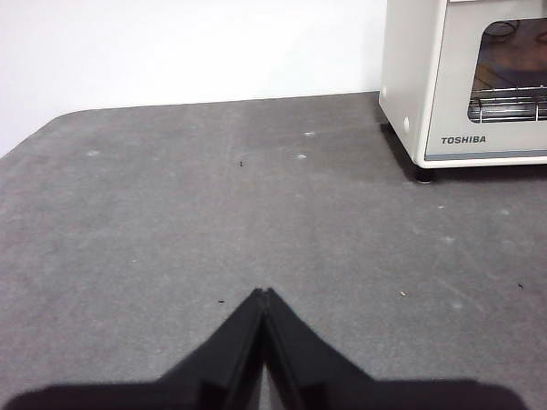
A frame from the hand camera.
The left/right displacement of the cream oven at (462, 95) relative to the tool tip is 7.0 inches right.
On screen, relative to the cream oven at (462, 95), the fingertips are lower.
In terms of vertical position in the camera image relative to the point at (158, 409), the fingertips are further up.
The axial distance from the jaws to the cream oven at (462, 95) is 11.1 inches.
